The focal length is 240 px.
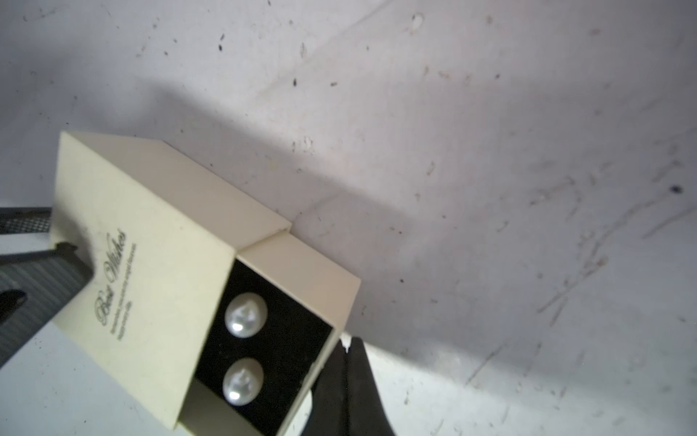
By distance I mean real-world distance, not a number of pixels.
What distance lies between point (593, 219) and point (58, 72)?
253 millimetres

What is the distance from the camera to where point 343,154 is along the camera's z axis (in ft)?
0.313

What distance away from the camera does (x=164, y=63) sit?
11.2 centimetres

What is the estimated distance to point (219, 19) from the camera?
3.99 inches

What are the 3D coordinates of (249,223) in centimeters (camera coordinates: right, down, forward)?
(-3.6, 0.3, 9.2)

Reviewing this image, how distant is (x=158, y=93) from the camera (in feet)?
0.380

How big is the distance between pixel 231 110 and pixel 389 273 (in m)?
0.093

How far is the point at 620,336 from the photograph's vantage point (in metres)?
0.078

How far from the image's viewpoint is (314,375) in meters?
0.080

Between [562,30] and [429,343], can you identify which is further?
[429,343]

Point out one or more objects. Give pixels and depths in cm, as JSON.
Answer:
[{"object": "half-open tray", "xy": [301, 264], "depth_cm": 9.0}, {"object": "drawer-style jewelry box", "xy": [158, 226], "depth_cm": 8.3}]

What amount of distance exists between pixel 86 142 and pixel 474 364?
0.164m

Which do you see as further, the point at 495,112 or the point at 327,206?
the point at 327,206

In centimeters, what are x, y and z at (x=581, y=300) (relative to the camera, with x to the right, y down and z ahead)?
(7.8, 2.6, 8.0)

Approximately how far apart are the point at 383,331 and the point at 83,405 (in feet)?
0.766

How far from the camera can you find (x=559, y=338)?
3.29 inches

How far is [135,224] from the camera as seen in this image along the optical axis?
8.6 centimetres
